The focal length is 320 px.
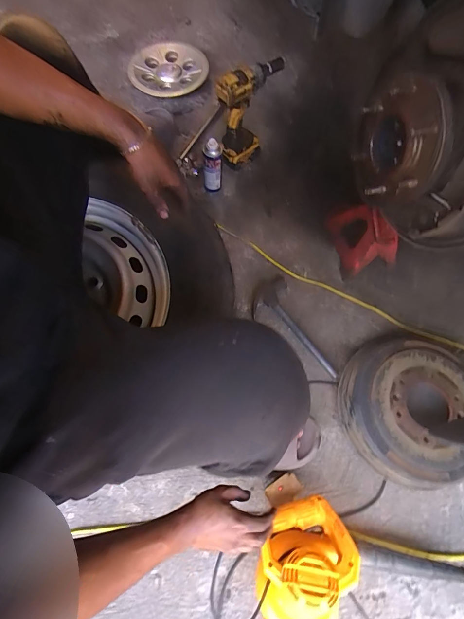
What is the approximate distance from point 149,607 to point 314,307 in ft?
2.399

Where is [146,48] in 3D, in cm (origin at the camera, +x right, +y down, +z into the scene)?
(-29.2, -88.6, 107.7)

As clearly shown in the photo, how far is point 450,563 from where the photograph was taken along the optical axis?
617 mm

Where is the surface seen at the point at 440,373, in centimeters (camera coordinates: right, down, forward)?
(46.8, 14.3, 71.1)

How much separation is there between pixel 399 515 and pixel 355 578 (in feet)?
0.684

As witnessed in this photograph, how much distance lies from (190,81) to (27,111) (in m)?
0.831

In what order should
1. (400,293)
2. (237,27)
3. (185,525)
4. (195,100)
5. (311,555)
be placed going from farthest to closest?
1. (237,27)
2. (195,100)
3. (400,293)
4. (311,555)
5. (185,525)

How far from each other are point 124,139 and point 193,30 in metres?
1.087

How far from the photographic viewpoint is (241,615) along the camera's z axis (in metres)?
0.613

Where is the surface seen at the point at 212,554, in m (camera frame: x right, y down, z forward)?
(-0.041, 0.504, 0.651)

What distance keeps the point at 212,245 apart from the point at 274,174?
1.454 feet

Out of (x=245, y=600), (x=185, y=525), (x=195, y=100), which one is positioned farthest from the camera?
(x=195, y=100)

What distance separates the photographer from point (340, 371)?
2.556ft

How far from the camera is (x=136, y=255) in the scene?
66.2 centimetres

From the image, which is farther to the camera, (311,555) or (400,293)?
(400,293)

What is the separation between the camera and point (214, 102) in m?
1.062

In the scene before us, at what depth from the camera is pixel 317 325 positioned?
32.31 inches

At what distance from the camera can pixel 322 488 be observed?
0.698 meters

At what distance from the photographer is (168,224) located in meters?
0.634

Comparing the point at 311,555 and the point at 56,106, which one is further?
the point at 311,555

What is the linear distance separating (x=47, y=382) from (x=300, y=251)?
69.6cm

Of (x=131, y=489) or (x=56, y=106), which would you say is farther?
(x=131, y=489)

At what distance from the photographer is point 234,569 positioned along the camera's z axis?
0.646 meters
